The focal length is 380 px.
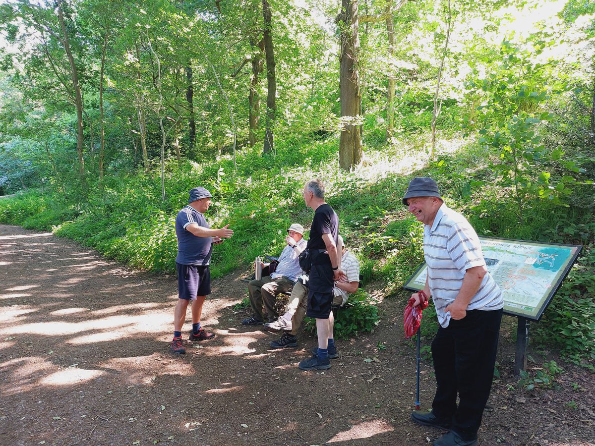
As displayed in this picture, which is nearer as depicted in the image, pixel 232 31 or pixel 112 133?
pixel 232 31

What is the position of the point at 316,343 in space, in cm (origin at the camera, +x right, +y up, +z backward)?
(23, -151, -474)

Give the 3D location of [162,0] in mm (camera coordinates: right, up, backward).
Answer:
(-4617, 7628, -12930)

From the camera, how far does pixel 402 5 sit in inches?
476

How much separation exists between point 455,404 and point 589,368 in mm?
1307

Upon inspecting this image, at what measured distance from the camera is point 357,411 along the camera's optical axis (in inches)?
131

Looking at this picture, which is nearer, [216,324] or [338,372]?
[338,372]

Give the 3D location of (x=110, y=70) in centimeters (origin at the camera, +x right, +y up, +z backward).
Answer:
(-804, 657, -1619)

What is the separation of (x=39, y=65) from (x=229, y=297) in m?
18.7

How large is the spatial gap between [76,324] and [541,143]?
285 inches

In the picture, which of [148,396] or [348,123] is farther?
[348,123]

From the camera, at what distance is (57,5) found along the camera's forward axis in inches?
668

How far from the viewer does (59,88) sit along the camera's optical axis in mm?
20609

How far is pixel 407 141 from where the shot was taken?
1186cm

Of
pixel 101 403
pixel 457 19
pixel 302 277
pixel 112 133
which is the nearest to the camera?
pixel 101 403

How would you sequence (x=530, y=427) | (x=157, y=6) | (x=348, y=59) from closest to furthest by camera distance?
(x=530, y=427)
(x=348, y=59)
(x=157, y=6)

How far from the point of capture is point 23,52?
58.7ft

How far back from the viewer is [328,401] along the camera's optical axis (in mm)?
3492

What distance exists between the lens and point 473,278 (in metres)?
2.40

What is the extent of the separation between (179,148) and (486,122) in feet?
61.9

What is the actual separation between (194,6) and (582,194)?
17606 mm

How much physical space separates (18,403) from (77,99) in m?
18.6

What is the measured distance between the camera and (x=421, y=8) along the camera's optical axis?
1083 cm
